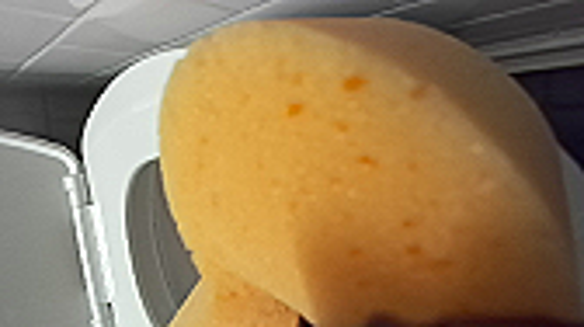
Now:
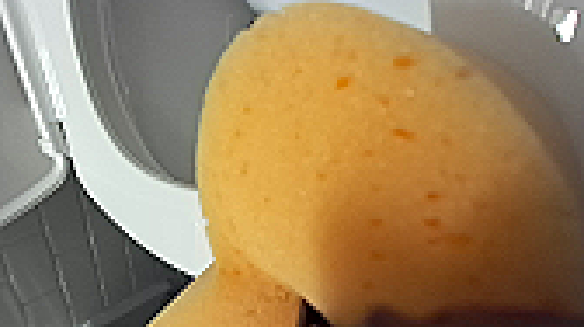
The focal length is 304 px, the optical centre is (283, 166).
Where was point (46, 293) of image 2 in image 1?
out of view
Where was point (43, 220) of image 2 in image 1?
out of view
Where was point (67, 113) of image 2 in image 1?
[115, 290]
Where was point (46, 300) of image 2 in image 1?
out of view
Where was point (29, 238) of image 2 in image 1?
out of view
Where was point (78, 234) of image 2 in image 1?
out of view
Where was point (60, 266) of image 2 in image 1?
out of view
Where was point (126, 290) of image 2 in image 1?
out of view
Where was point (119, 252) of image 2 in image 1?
out of view
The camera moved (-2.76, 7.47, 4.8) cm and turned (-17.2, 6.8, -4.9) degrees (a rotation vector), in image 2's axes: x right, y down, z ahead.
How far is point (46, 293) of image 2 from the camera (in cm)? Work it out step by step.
Same point in image 1: out of view, so can't triangulate
Depth by eye ≈ 68.2 cm
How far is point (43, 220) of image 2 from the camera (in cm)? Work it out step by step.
Same point in image 1: out of view, so can't triangulate
Depth by eye ≈ 62.6 cm
